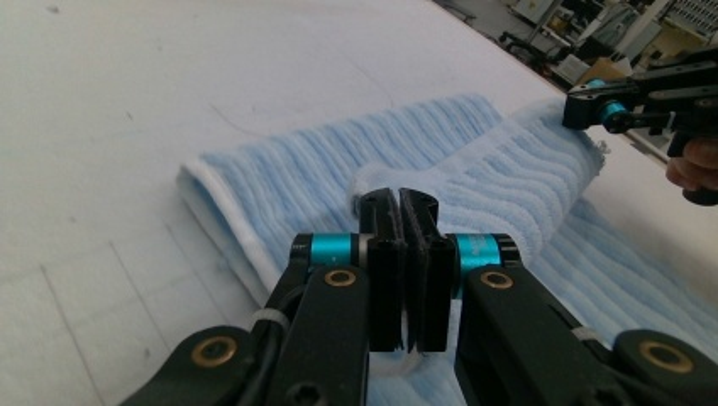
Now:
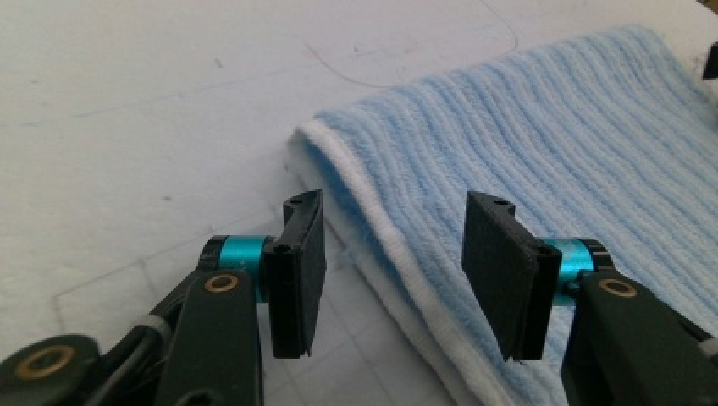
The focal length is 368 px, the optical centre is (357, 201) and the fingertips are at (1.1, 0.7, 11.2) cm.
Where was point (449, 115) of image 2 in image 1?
[314, 155]
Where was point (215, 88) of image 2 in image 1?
[125, 135]
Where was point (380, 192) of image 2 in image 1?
[246, 210]
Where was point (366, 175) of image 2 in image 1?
[235, 198]
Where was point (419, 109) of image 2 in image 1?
[286, 150]
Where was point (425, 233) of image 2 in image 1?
[285, 241]
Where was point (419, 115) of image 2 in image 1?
[286, 155]
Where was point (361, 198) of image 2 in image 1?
[228, 215]
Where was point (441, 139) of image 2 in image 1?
[306, 172]
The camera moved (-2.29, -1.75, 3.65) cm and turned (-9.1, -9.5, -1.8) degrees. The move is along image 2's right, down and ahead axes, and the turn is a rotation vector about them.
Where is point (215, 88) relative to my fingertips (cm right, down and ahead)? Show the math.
Same point in image 1: (125, 135)
Lens distortion: small, but the shift is too small to rely on once the turn is undone
Depth ~ 13.9 cm
Right of the camera = (x - centre x) * depth / focal length = (215 - 357) * 13.9 / 368 = -5.4 cm
Down from the camera = (y - centre y) * depth / focal length = (88 - 201) * 13.9 / 368 = -4.3 cm
Offset = (right, down, depth) - fingertips = (-5.4, -4.3, 13.9) - (1.1, 0.7, 11.2) = (-6.5, -5.0, 2.7) cm
Between the fingers? no
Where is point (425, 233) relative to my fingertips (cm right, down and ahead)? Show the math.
Same point in image 1: (285, 241)
Lens distortion: small
Without the rotation = (285, 241) rotated by (9.1, 9.5, 1.8) degrees = (347, 181)
Disparity in x = 347 - 425 = -78 px
Pixels from centre = 347 - 357 = -10 px
Depth = (focal length * move right - pixels from centre * move ahead) / disparity = (368 * (-2.29) - (-10) * 3.65) / (-78) = (-842.72 - (-36.5)) / (-78) = -806.22 / (-78) = 10.3 cm
Right of the camera = (x - centre x) * depth / focal length = (425 - 357) * 10.3 / 368 = 1.9 cm
Down from the camera = (y - centre y) * depth / focal length = (233 - 201) * 10.3 / 368 = 0.9 cm
Offset = (right, down, depth) - fingertips = (1.9, 0.9, 10.3) - (1.1, 0.7, 11.2) = (0.8, 0.2, -0.9) cm
Between the fingers? yes
